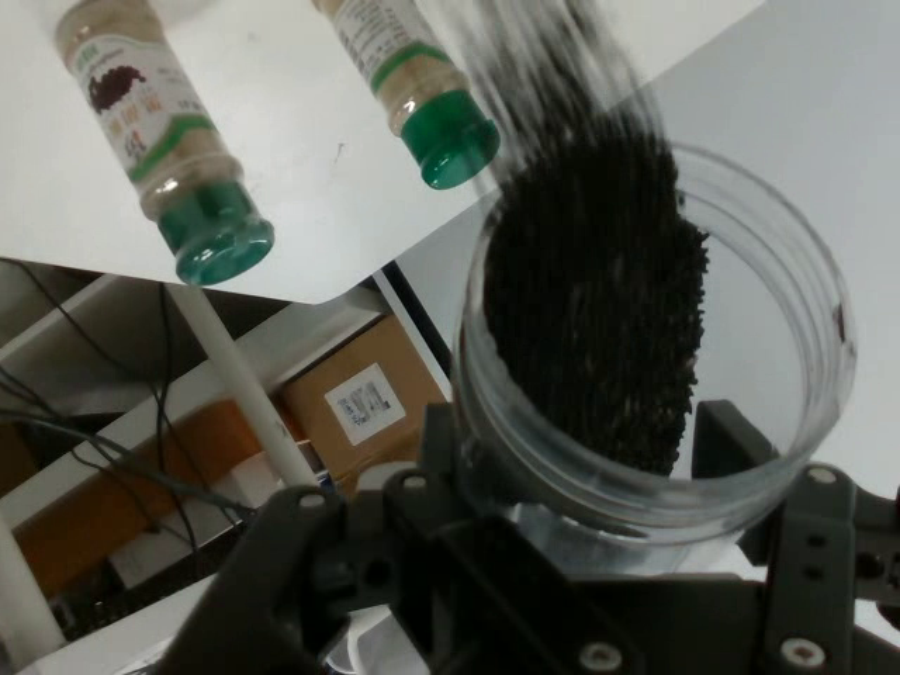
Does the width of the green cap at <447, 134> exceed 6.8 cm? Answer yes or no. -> no
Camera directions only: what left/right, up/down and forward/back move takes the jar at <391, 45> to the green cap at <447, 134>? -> right 2.2 cm, down 3.7 cm, back 0.8 cm
